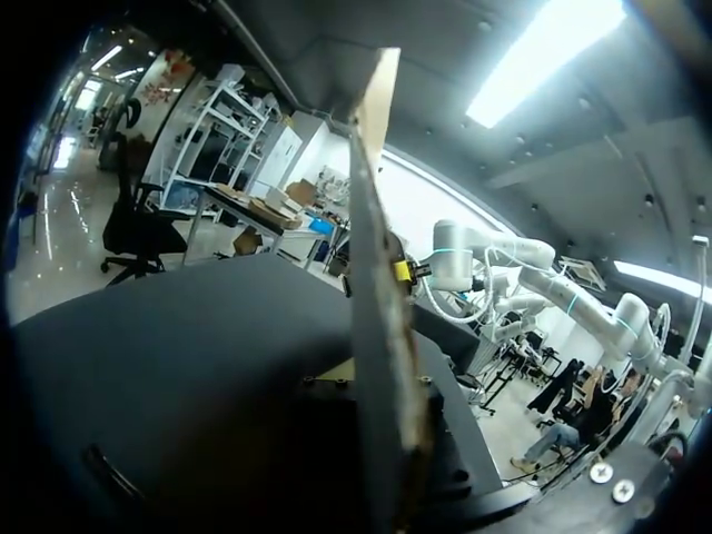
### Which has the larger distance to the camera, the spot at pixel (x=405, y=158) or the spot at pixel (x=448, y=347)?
the spot at pixel (x=405, y=158)

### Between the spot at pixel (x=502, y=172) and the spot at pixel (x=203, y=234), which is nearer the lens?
the spot at pixel (x=203, y=234)

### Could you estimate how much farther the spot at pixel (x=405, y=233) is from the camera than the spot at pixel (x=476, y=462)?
around 4.5 meters

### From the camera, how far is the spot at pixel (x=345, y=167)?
around 4.6 meters

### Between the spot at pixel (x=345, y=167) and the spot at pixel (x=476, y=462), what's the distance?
around 5.1 meters

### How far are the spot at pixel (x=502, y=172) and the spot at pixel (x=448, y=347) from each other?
around 3.4 meters

